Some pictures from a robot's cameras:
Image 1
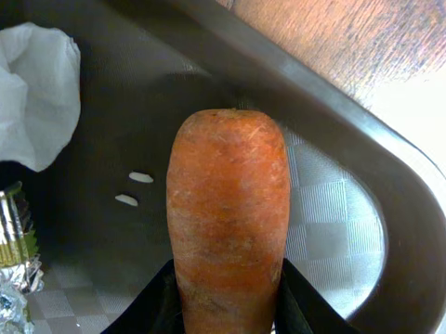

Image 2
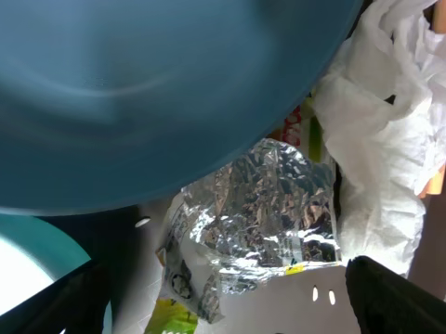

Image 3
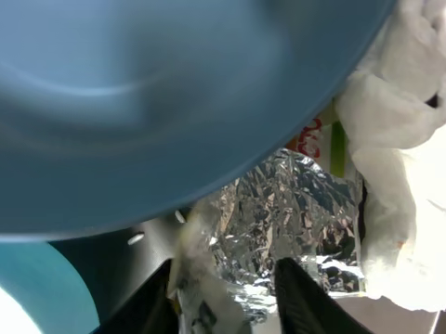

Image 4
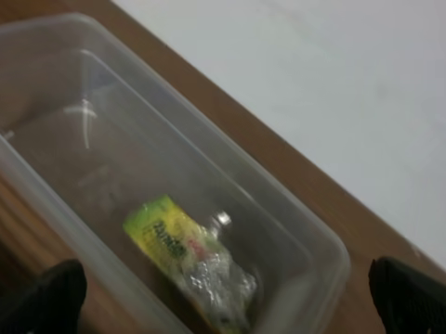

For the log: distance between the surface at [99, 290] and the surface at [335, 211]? Roughly 28.5 cm in a straight line.
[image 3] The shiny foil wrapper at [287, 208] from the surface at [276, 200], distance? Close to 0.5 cm.
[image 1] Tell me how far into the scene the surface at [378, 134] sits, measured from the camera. The camera is 6.7 cm from the surface at [378, 134].
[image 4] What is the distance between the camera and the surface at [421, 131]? Around 31.4 cm.
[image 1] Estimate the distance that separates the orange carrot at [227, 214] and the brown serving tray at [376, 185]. Just about 4.6 cm.
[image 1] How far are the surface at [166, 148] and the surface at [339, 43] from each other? About 5.3 cm, straight-line.
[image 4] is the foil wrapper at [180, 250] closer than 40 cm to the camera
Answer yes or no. yes
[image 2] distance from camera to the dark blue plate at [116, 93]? Depth: 13.5 cm.
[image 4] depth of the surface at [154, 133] The depth is 33.1 cm.
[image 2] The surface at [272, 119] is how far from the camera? About 9.4 cm from the camera.
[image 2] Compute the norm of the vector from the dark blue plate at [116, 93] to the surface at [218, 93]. Looks like 4.6 cm.
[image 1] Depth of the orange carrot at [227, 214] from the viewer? It's roughly 6.2 cm from the lens.
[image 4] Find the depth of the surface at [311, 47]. 33.1 cm or so.
